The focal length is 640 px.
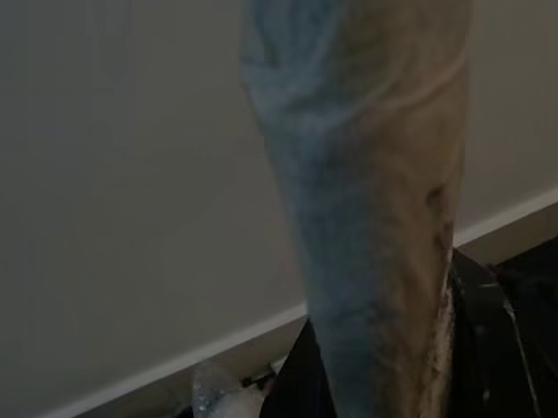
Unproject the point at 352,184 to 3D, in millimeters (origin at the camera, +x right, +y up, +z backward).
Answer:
(6, 2, -56)

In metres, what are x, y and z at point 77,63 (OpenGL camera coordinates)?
(-0.144, 0.105, -0.489)

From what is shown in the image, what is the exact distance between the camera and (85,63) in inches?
19.33

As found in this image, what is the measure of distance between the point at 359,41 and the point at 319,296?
0.02 meters

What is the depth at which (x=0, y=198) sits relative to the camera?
0.54 m

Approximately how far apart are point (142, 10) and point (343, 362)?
1.505 feet

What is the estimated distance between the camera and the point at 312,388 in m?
0.07

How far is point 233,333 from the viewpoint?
761mm

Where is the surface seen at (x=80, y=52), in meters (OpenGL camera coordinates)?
(-0.140, 0.112, -0.485)

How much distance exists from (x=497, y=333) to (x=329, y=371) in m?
0.02

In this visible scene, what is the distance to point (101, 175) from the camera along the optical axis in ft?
1.83

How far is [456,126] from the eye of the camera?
0.189 ft

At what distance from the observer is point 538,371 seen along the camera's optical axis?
68mm

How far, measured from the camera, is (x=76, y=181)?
21.75 inches

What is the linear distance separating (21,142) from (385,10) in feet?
1.67

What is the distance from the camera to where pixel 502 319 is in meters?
0.07
